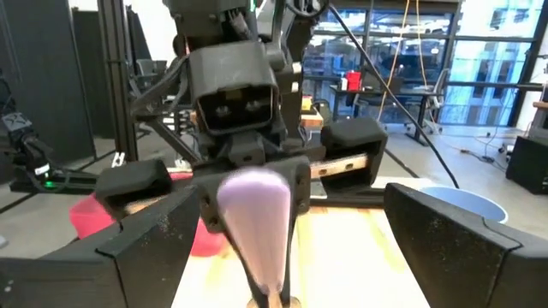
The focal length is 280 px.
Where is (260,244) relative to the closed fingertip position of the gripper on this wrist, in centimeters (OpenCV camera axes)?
(-1.6, 2.6, 2.8)

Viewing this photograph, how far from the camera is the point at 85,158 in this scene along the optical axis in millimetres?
3320

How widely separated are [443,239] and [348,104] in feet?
14.462

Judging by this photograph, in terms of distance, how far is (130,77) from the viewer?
1.883 ft

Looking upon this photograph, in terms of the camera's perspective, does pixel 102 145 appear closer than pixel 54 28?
No

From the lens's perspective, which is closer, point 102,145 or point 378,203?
point 378,203

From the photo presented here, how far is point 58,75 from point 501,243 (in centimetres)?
377.1

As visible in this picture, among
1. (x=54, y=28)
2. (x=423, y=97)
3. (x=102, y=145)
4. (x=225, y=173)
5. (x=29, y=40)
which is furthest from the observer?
(x=423, y=97)

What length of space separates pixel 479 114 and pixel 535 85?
895 mm

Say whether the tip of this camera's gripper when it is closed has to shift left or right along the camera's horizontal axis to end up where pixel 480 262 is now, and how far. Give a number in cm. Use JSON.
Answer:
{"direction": "right", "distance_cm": 4.1}

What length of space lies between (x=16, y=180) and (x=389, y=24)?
16.199 feet

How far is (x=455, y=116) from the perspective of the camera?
15.179 feet

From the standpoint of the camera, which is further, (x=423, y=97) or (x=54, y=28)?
(x=423, y=97)

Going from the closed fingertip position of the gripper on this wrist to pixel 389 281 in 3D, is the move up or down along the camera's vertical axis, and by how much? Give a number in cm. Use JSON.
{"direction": "down", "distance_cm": 17.2}

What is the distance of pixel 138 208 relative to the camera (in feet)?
0.567

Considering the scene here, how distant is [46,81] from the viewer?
2818 mm

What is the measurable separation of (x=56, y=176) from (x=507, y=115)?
5844 mm

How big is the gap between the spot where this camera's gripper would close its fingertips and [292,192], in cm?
5.9

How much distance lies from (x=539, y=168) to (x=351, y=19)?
317.5 cm

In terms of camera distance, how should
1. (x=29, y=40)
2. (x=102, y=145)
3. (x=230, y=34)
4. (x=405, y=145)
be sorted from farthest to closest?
(x=405, y=145)
(x=102, y=145)
(x=29, y=40)
(x=230, y=34)

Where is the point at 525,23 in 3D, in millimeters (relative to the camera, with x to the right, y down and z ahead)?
(3865, -1980, 4225)

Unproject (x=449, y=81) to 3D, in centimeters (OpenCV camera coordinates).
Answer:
(290.5, -117.1, 451.6)

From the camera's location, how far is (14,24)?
253.1 cm

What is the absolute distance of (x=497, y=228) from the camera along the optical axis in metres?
0.072

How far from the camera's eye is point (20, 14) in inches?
101.17

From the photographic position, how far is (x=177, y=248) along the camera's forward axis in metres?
0.087

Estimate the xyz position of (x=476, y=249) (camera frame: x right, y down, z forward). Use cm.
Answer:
(5.1, 2.4, 6.9)
